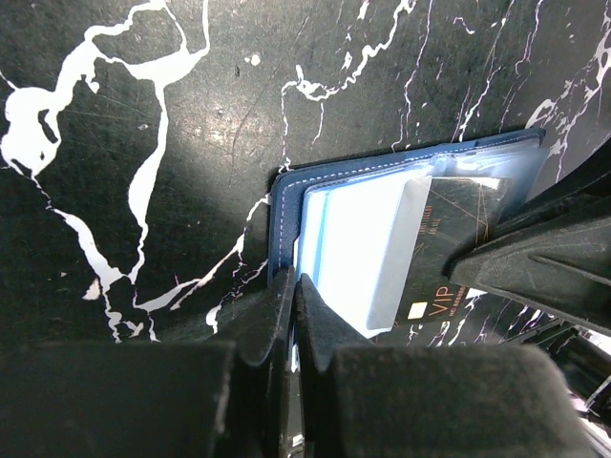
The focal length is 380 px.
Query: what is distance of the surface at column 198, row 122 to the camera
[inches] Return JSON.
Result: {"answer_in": 4.1}
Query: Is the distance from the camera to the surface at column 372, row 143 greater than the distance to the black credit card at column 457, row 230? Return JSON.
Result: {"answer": false}
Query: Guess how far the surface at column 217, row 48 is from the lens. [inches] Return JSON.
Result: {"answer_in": 3.8}
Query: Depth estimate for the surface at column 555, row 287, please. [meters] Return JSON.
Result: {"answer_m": 0.168}
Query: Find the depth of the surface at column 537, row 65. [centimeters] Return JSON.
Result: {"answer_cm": 16.8}
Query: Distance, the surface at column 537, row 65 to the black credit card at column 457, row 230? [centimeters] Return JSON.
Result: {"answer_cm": 8.3}
